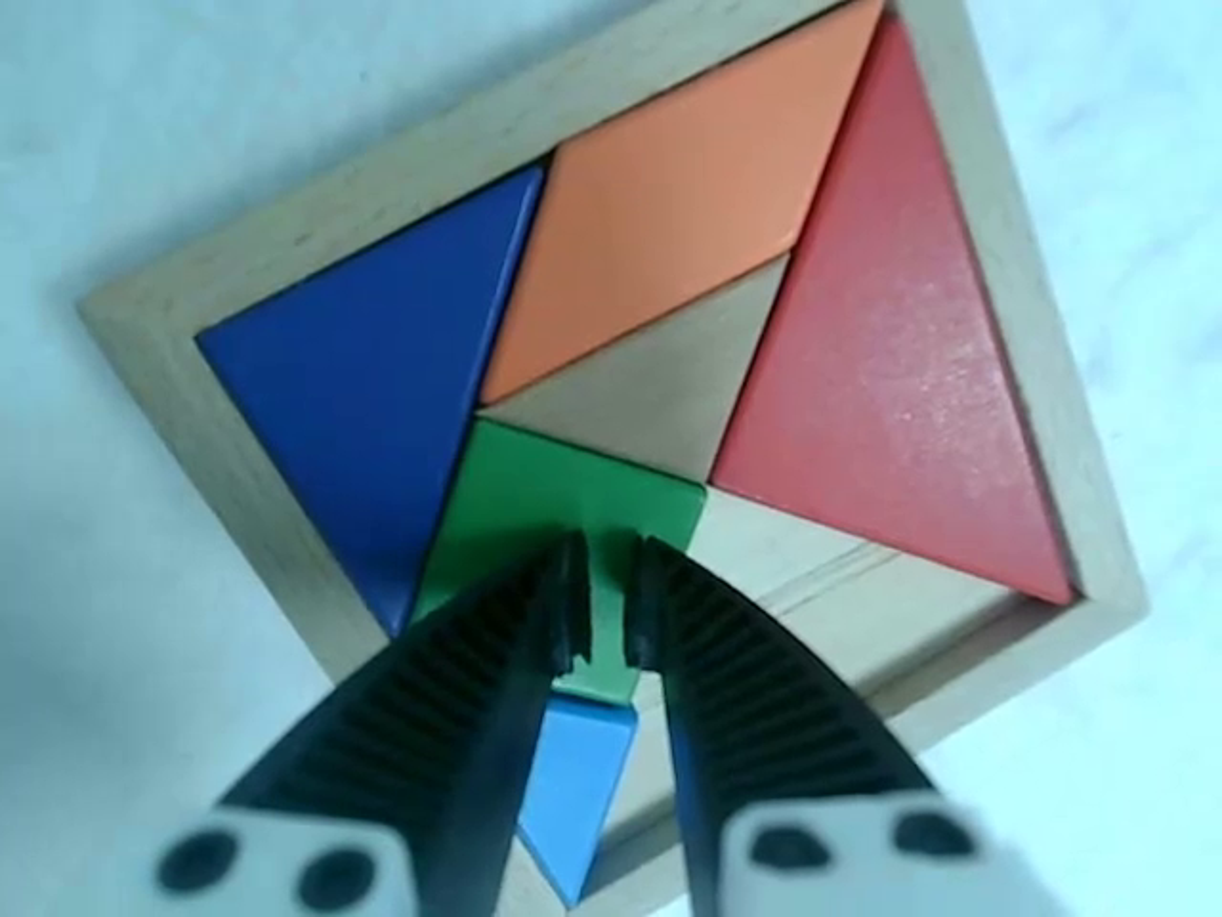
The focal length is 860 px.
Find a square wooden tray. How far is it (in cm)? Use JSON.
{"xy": [287, 258], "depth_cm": 10.8}
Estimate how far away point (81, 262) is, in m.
0.111
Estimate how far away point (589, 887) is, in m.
0.140
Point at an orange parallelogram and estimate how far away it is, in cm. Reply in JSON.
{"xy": [688, 182], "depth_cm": 11.6}
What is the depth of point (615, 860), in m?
0.142
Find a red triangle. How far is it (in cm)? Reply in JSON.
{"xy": [898, 383], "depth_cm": 13.0}
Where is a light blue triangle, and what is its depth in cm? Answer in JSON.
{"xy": [573, 774], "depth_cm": 13.1}
